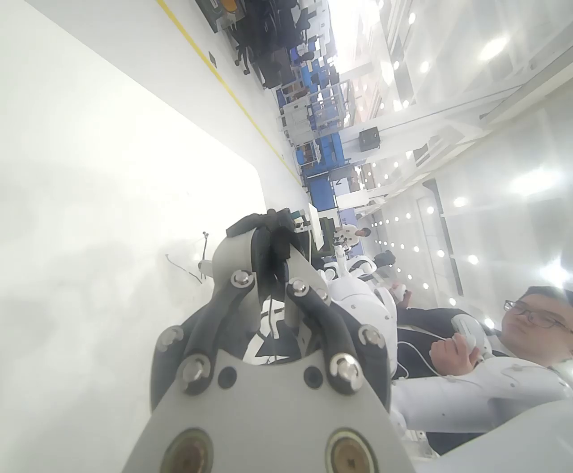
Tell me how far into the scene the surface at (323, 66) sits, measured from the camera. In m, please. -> 4.939 metres.
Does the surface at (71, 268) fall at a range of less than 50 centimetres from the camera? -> Yep.
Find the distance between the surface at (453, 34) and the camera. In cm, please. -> 415.8 centimetres.
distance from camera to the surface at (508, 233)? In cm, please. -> 425.1 centimetres.
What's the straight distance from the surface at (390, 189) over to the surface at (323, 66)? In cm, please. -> 385.9 centimetres.
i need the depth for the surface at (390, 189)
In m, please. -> 6.202 metres.
